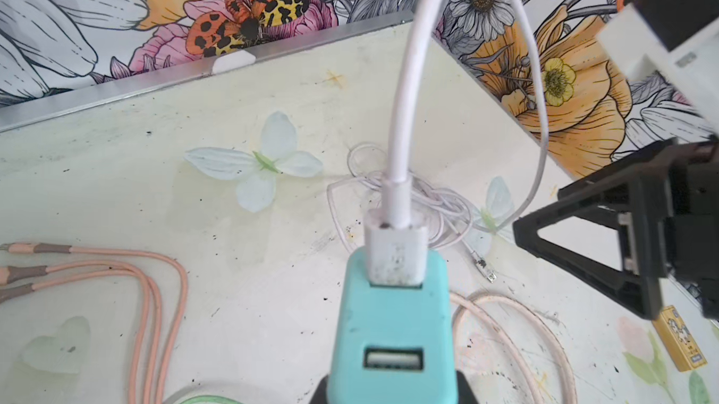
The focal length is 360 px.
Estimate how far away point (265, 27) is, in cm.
44.1
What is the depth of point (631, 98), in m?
0.47
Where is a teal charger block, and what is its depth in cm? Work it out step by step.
Location: (391, 386)
Edges: (333, 362), (454, 368)
Apparent size = √((454 − 333)² + (368 − 362)²) = 121 px
Real size ≈ 2.4 cm
Depth = focal length × real size ÷ apparent size = 360 × 2.4 ÷ 121 = 7.1 cm
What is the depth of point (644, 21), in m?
0.17
